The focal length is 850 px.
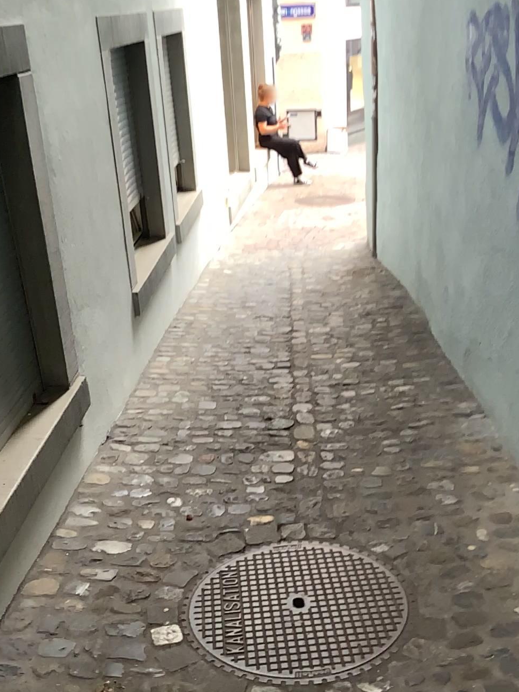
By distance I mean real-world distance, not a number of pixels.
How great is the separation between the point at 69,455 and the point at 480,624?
1.62 m

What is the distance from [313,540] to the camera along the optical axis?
2997 mm

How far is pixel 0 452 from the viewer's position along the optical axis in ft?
9.12

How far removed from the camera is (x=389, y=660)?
2364 millimetres

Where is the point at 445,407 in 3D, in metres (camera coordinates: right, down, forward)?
(0.86, 0.29, 3.90)

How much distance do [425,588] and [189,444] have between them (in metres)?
1.40

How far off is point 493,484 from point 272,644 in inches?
46.2

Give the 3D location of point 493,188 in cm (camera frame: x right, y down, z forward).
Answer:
(101, -69, 366)

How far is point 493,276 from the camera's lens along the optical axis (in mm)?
3696

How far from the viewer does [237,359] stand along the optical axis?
15.4 ft

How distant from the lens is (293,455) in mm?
3600

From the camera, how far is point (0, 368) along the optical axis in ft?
9.36

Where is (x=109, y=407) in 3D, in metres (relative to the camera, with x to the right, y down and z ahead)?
(-0.69, 0.29, 3.95)

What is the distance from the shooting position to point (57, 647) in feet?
8.05

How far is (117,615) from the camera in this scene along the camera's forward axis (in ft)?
8.54
